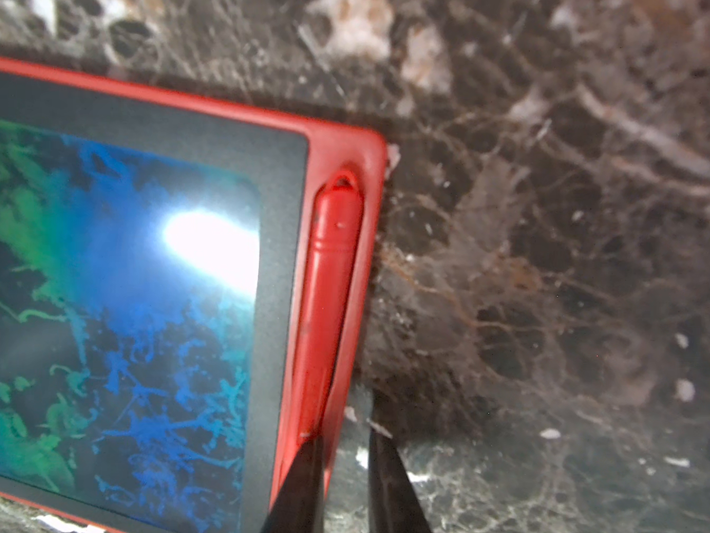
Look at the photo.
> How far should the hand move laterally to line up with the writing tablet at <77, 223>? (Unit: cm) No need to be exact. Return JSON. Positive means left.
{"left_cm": 6}
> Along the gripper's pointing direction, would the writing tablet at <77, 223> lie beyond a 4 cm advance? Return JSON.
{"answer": false}
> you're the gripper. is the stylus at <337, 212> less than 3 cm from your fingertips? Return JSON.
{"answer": false}
